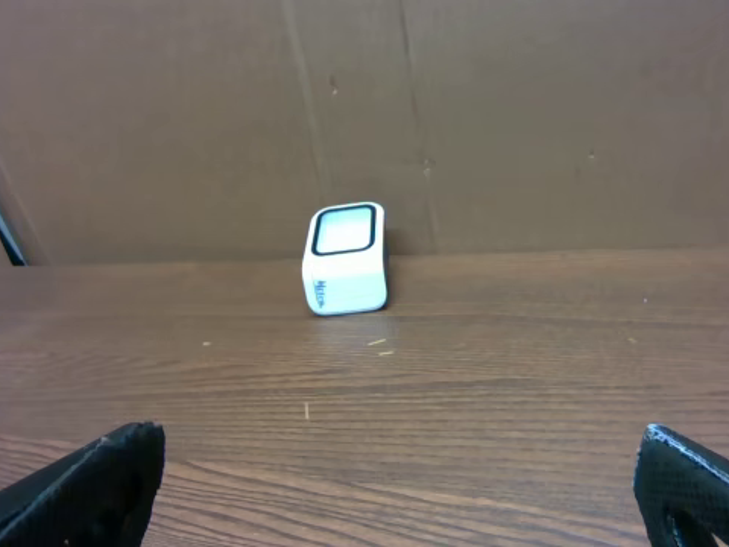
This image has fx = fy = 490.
Does the white barcode scanner appear on the right-hand side relative to the gripper? Answer in JSON.
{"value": false}
